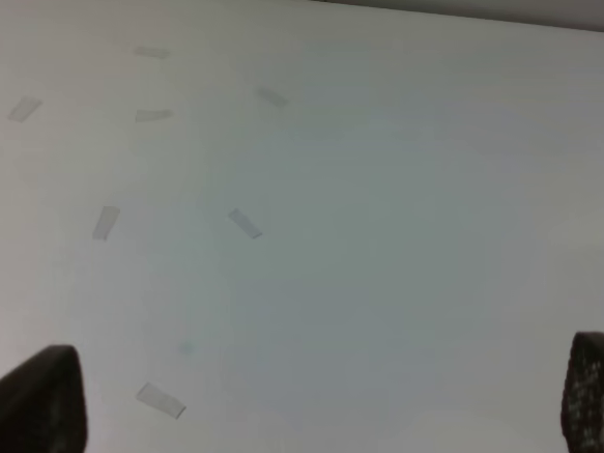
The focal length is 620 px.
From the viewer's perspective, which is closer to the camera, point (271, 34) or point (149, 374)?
point (149, 374)

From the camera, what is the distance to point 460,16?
0.652 metres

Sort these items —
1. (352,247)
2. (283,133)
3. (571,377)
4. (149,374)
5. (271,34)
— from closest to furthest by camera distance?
(571,377) → (149,374) → (352,247) → (283,133) → (271,34)

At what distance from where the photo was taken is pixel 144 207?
0.470 metres

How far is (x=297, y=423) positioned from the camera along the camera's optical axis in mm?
371

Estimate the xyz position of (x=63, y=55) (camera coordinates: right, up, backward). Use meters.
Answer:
(-0.221, 0.159, -0.585)

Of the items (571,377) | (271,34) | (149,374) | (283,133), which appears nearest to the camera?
(571,377)

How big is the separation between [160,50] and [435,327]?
37.0 cm

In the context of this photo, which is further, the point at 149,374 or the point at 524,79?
the point at 524,79

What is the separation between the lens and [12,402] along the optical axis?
0.093 meters

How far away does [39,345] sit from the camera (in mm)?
397

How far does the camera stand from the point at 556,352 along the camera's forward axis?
402mm

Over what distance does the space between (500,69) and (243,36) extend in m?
0.246

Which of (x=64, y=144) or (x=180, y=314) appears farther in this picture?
(x=64, y=144)

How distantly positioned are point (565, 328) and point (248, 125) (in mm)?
291

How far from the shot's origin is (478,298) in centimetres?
42.8

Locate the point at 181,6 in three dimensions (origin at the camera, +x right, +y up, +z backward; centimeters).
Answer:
(-12.2, 22.4, -64.1)

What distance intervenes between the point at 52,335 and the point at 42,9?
38.2 cm

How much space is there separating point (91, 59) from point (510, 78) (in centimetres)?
38.6

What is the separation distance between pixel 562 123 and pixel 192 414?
388mm

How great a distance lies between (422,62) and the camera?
1.940ft

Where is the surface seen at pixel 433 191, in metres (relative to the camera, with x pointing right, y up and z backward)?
(0.103, 0.028, -0.489)

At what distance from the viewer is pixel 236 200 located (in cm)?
47.8
